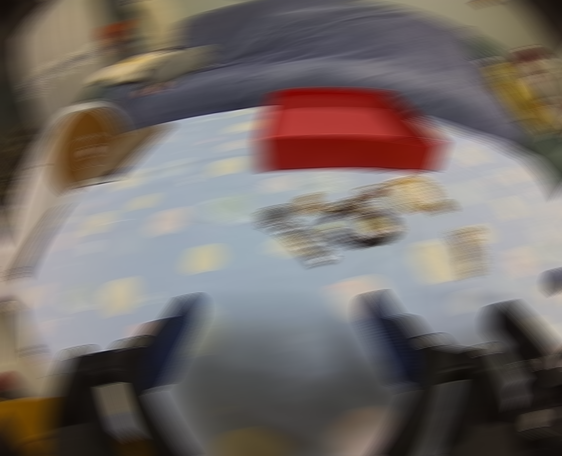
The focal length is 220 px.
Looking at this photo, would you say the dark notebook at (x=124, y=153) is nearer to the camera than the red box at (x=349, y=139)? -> no
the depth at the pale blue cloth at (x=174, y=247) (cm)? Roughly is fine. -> ~22cm
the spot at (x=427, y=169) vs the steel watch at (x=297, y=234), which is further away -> the spot at (x=427, y=169)
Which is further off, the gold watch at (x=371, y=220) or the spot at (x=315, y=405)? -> the gold watch at (x=371, y=220)
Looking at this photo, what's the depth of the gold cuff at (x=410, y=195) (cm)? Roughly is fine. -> ~24cm
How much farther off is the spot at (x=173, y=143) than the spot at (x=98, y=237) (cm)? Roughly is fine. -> ~15cm
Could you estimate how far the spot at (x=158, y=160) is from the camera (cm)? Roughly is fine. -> ~35cm
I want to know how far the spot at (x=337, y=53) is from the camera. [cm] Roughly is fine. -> ~87cm
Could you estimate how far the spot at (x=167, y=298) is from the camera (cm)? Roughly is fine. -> ~18cm
